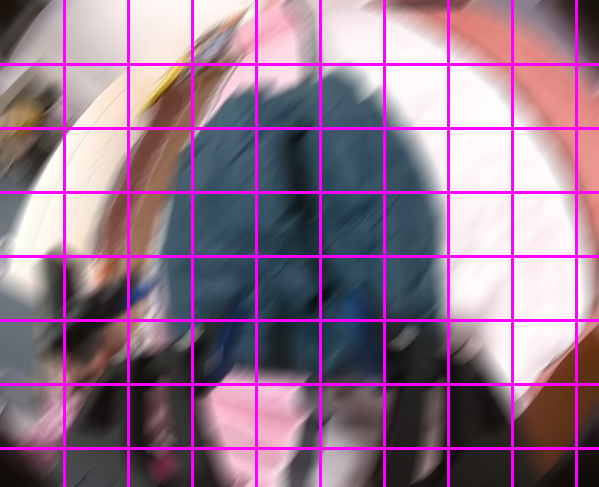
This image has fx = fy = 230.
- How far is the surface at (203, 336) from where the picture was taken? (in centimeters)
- approx. 7.7 cm
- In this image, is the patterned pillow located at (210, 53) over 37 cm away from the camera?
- yes
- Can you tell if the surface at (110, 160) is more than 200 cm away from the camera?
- no
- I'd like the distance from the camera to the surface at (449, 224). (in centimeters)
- approx. 18.3 cm
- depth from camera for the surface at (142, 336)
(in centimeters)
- approx. 37.4 cm
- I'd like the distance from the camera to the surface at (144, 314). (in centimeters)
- approx. 42.4 cm
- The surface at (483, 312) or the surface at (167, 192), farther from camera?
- the surface at (167, 192)
